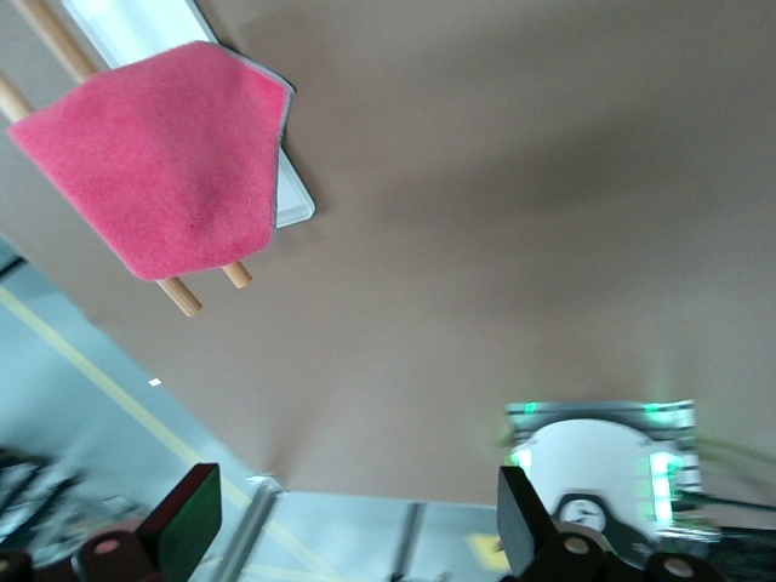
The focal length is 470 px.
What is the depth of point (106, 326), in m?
0.693
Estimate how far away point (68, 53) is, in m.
0.289
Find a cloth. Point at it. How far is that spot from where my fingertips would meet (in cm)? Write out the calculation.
Where the fingertips would meet: pixel (362, 473), depth ≈ 16.4 cm
Cloth: pixel (159, 159), depth ≈ 32.2 cm
Forward = object depth − fingertip depth = 32.2 − 16.4 = 15.8 cm
Right of the fingertips ≈ -15.0 cm
Down from the fingertips ≈ -15.7 cm
Distance = √(forward² + right² + down²) = √(15.8² + (-15.0)² + (-15.7)²) = 26.9 cm
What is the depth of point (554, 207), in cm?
38.1
